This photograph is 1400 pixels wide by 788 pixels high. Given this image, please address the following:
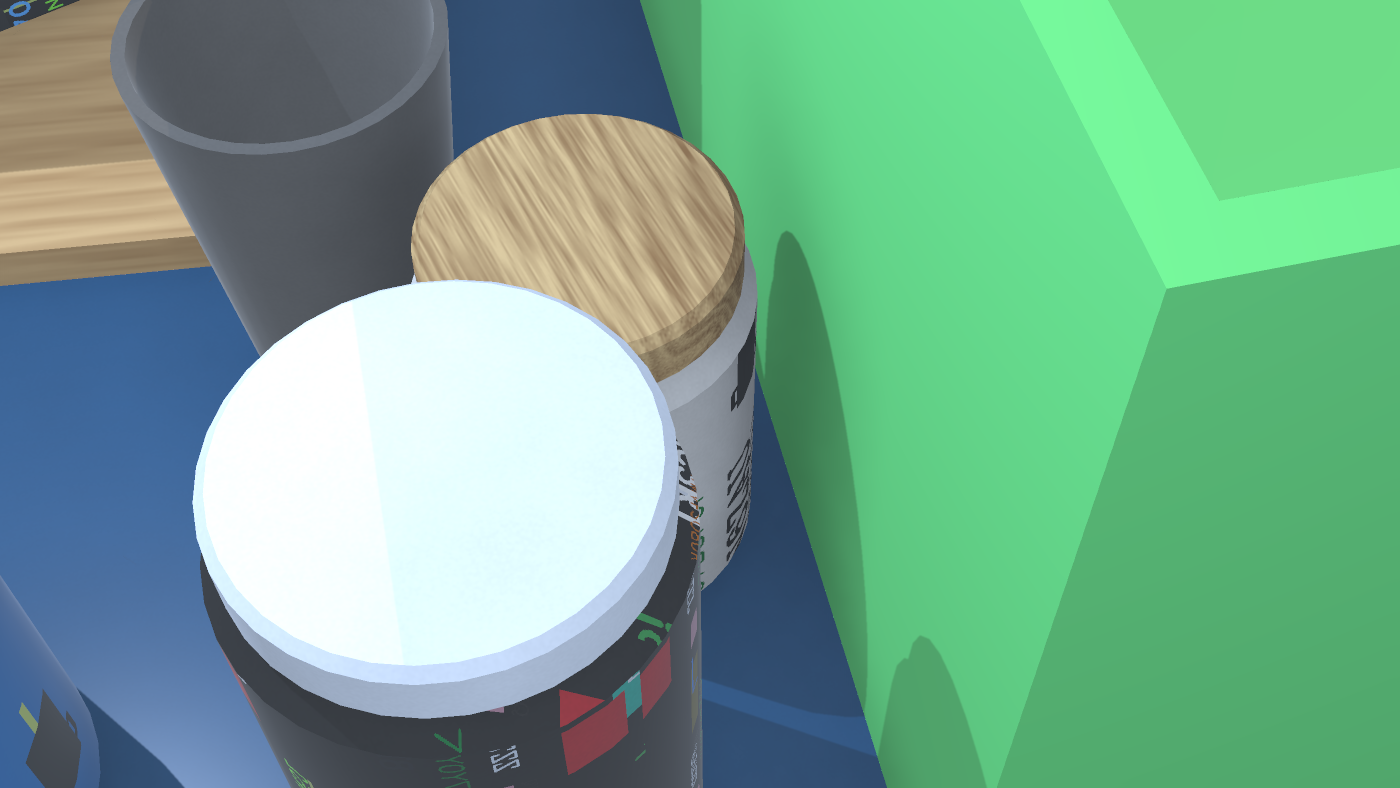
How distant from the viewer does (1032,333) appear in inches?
8.83

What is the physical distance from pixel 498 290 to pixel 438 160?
0.10m

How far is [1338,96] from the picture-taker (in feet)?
1.65

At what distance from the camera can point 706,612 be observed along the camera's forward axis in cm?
40.5

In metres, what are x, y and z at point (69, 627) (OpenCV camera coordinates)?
(-0.150, 0.056, 0.404)

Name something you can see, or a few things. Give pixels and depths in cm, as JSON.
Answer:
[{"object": "jar", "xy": [457, 549], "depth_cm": 25.1}]

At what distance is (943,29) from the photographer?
0.24m

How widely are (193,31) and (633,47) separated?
0.553ft

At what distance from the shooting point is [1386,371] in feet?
0.67

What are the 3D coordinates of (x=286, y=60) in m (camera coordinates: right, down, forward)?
(-0.098, -0.079, 0.402)

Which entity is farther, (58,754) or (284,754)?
(58,754)

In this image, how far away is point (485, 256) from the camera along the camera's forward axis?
0.33 meters

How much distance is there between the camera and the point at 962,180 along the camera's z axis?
0.793ft

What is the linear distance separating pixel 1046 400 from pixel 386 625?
9.8 centimetres

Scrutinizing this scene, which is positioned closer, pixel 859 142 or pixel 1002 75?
pixel 1002 75

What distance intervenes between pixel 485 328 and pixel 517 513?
0.04m

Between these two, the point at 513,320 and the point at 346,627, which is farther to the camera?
the point at 513,320

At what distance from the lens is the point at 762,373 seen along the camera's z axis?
0.44 metres
